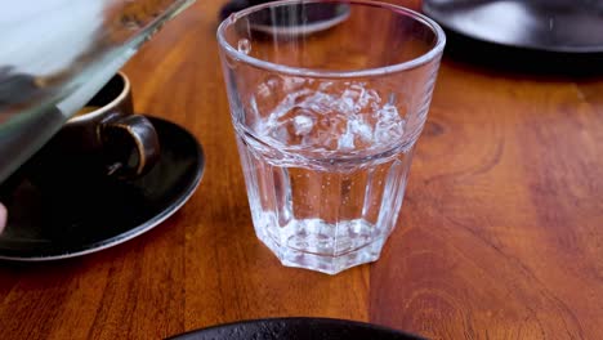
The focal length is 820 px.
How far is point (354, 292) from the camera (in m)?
0.330
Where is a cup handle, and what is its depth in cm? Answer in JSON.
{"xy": [135, 142], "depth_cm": 35.8}
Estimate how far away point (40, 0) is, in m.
0.301
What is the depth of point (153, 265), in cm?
34.2
